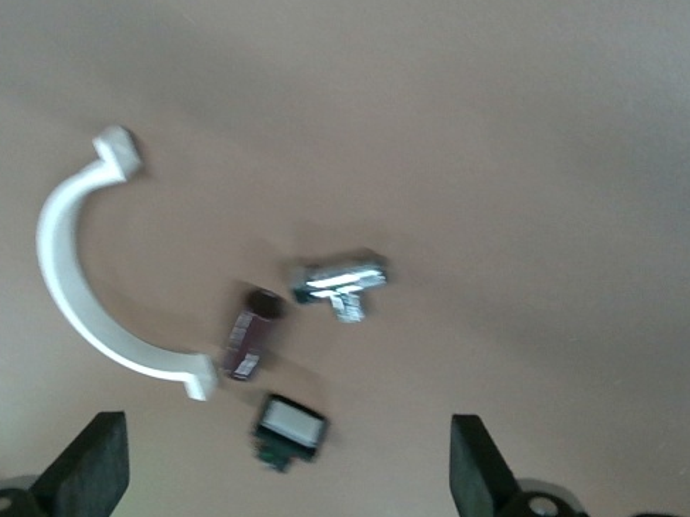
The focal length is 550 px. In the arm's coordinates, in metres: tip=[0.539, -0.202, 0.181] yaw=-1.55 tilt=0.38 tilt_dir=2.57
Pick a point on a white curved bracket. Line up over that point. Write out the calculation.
White curved bracket: at (118, 160)
Going straight down, the gripper lands at: (374, 215)
Gap right in the picture ~ -0.158 m
Gap up in the picture ~ 0.034 m
Picture right, in the arm's axes = (cos(yaw), sin(yaw)) = (cos(-1.55), sin(-1.55)) = (0.021, -1.000)
Picture up, in the arm's axes = (-sin(yaw), cos(yaw)) = (1.000, 0.021)
Move = gap right * picture right + gap up * picture up = -0.158 * (0.021, -1.000) + 0.034 * (1.000, 0.021) = (0.031, 0.159) m
Target = tip + move = (0.539, -0.202) + (0.031, 0.159) = (0.570, -0.043) m
Distance to move = sqrt(0.031**2 + 0.159**2) = 0.162 m
Already lined up (within 0.02 m)? 0.162 >= 0.02, so no
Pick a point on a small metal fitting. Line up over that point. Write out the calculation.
Small metal fitting: at (336, 279)
Going straight down, the gripper lands at: (374, 215)
Gap right in the picture ~ -0.021 m
Gap up in the picture ~ -0.039 m
Picture right, in the arm's axes = (cos(yaw), sin(yaw)) = (cos(-1.55), sin(-1.55)) = (0.021, -1.000)
Picture up, in the arm's axes = (-sin(yaw), cos(yaw)) = (1.000, 0.021)
Move = gap right * picture right + gap up * picture up = -0.021 * (0.021, -1.000) + (-0.039) * (1.000, 0.021) = (-0.039, 0.020) m
Target = tip + move = (0.539, -0.202) + (-0.039, 0.020) = (0.500, -0.182) m
Distance to move = sqrt((-0.039)**2 + 0.020**2) = 0.044 m
Already lined up (within 0.02 m)? 0.044 >= 0.02, so no
